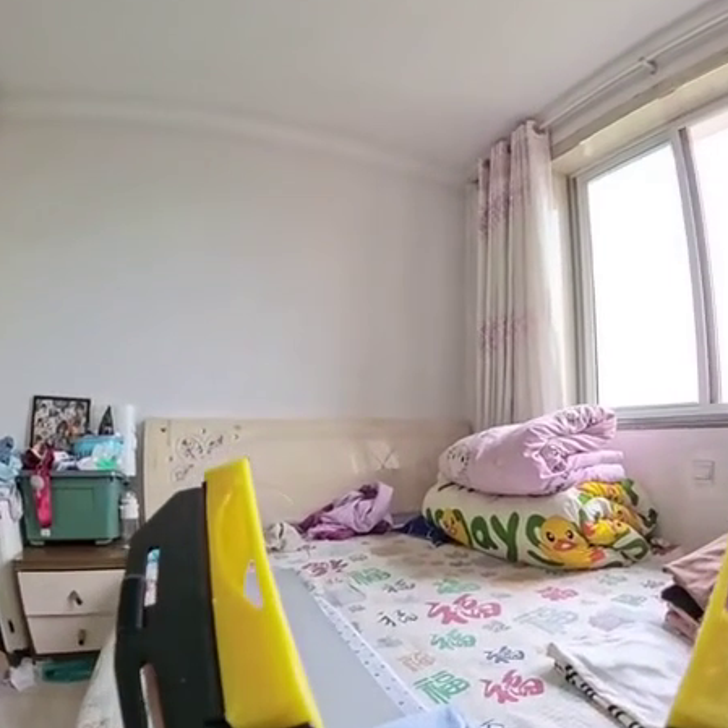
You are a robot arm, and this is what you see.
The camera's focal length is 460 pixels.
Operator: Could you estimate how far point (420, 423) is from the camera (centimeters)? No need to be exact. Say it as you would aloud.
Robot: three hundred one centimetres
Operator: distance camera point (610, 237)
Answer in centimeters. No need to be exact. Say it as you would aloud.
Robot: two hundred thirty-seven centimetres
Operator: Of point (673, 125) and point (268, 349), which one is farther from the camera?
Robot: point (268, 349)
